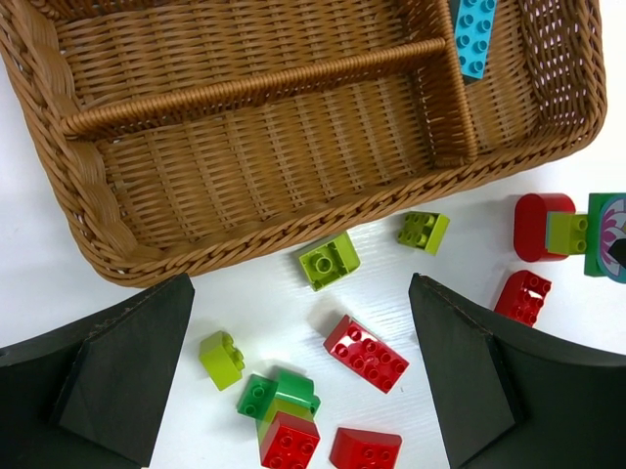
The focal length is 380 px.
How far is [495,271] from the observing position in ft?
1.194

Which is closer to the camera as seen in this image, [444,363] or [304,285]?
[444,363]

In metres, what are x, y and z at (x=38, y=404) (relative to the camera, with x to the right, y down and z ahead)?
(-0.050, 0.030, 0.068)

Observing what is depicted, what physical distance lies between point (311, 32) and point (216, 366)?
0.264m

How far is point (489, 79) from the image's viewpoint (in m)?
0.333

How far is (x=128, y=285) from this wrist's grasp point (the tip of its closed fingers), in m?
0.135

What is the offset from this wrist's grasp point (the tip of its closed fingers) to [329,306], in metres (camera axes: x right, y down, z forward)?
(0.017, 0.043, 0.179)

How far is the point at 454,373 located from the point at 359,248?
8.88 inches

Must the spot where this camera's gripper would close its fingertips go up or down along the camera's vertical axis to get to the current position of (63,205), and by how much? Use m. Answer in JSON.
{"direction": "up", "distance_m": 0.035}

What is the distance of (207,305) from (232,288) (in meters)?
0.023

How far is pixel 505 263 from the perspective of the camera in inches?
14.39

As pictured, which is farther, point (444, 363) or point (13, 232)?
point (13, 232)

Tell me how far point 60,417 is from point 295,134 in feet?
0.840

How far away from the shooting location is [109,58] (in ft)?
0.871

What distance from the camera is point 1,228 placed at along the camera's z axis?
0.869 feet

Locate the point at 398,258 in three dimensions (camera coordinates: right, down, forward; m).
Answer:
(0.072, 0.021, 0.339)

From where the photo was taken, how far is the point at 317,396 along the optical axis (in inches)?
13.03

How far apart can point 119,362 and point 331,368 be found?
0.261 m

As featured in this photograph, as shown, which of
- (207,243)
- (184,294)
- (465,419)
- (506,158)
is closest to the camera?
(465,419)

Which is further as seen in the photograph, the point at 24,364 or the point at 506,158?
the point at 506,158

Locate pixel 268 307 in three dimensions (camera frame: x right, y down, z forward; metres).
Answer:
(-0.040, 0.060, 0.316)

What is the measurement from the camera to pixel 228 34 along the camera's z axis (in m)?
0.282

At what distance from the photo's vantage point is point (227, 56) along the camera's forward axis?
0.929 feet

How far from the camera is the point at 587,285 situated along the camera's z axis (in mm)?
392

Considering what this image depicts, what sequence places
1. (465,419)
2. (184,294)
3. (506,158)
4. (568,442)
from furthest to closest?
(506,158) → (184,294) → (465,419) → (568,442)

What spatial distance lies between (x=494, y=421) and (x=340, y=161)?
25.2 cm

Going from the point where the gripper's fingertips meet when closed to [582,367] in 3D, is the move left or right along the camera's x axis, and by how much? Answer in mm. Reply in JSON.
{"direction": "right", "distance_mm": 46}
